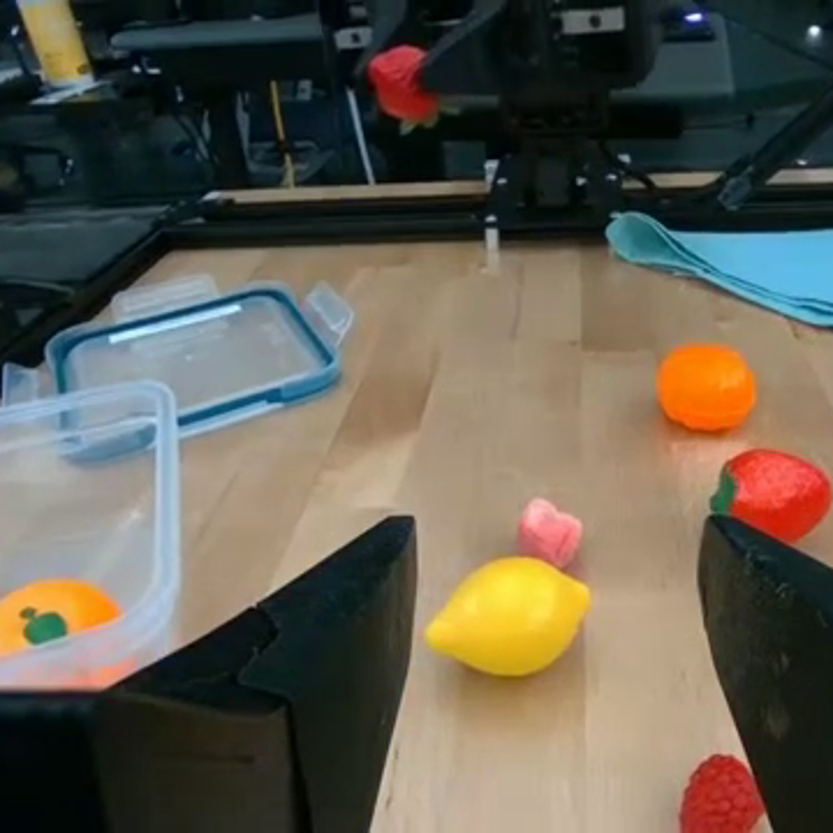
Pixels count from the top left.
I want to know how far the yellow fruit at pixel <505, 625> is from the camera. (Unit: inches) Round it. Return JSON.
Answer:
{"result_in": 11}
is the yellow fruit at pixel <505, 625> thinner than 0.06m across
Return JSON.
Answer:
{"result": true}
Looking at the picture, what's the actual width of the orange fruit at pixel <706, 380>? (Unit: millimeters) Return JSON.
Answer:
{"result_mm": 51}
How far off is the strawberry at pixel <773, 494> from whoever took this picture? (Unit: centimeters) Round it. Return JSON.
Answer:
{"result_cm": 31}
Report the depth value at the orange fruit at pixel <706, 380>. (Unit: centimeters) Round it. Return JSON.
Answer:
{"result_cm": 40}
